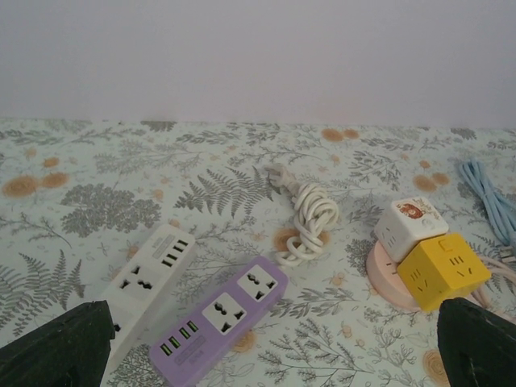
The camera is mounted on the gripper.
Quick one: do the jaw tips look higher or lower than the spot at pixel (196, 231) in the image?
Lower
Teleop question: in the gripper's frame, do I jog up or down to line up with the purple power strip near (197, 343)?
Down
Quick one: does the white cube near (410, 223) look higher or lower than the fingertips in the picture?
Higher
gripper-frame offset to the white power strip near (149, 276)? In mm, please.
Left by 128 mm, down by 164 mm, forward by 223 mm
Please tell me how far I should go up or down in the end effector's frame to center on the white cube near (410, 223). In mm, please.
Down by 129 mm
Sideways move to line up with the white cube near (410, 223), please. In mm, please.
Right by 160 mm
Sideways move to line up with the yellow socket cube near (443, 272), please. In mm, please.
Right by 179 mm
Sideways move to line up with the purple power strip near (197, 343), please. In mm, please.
Left by 69 mm
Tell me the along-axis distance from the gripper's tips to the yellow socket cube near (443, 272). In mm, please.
221 mm
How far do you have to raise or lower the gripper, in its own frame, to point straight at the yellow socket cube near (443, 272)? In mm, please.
Down by 154 mm
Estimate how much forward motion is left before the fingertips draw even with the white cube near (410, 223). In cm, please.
27.6 cm
